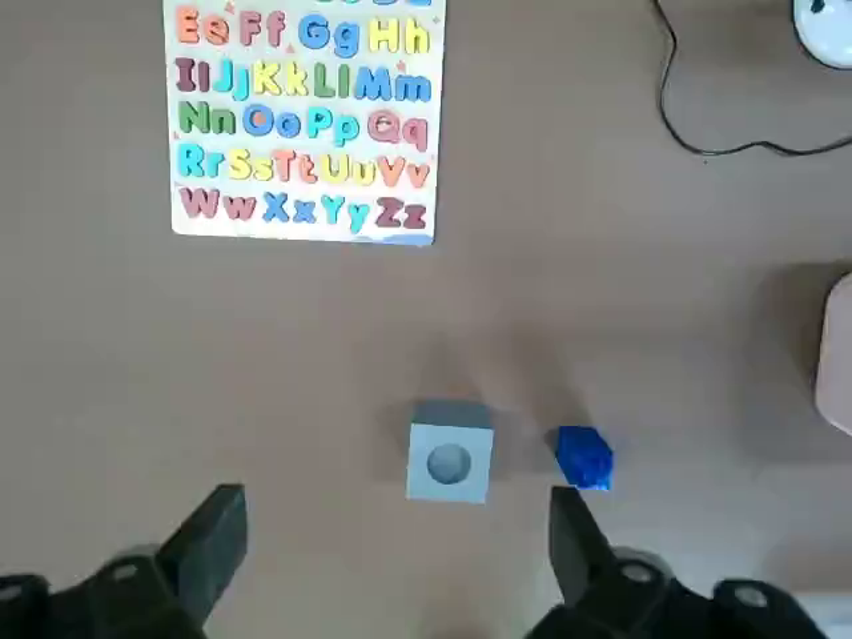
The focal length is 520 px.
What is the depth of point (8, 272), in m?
0.606
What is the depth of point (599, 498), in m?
0.664
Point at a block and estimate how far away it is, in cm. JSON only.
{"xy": [450, 462], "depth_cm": 58.3}
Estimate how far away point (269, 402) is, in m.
0.638
